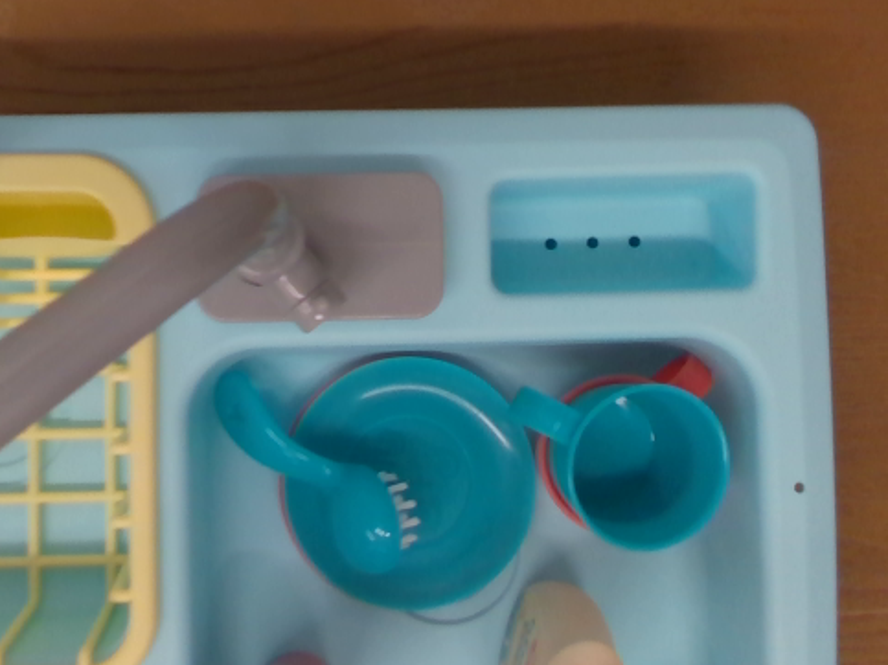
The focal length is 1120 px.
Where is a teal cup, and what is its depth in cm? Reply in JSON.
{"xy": [640, 449], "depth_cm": 42.7}
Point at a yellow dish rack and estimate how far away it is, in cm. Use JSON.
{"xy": [19, 585], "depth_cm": 43.9}
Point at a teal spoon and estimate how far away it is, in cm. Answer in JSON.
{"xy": [363, 511], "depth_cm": 41.1}
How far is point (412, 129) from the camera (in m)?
0.386
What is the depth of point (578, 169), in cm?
39.1
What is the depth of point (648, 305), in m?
0.389
